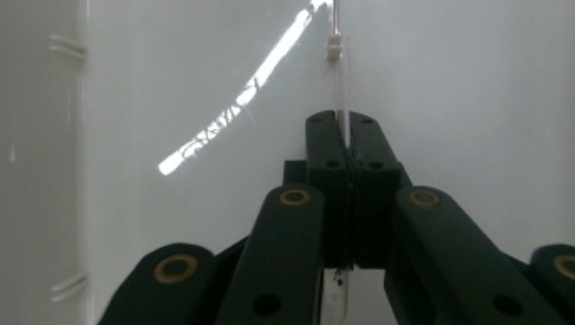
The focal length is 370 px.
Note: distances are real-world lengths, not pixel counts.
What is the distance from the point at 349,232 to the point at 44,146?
0.125m

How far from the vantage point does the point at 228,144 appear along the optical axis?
15.3 cm

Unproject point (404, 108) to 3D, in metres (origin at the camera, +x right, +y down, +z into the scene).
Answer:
(0.047, -0.022, 0.143)

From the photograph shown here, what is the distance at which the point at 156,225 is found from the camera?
156 millimetres

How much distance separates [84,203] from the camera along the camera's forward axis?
0.159m

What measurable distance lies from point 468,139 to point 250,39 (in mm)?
97

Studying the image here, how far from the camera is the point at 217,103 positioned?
5.95 inches

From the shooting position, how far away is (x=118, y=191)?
0.160 meters

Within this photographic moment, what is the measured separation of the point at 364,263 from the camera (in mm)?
88

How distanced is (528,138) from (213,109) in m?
0.129

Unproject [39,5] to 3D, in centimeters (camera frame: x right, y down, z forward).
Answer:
(-9.2, -5.9, 14.0)

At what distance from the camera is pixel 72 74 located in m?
0.154

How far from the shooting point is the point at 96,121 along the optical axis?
15.8cm

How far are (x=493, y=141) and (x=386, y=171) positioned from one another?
0.278 ft

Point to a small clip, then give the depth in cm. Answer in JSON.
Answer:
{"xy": [336, 49], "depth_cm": 14.2}
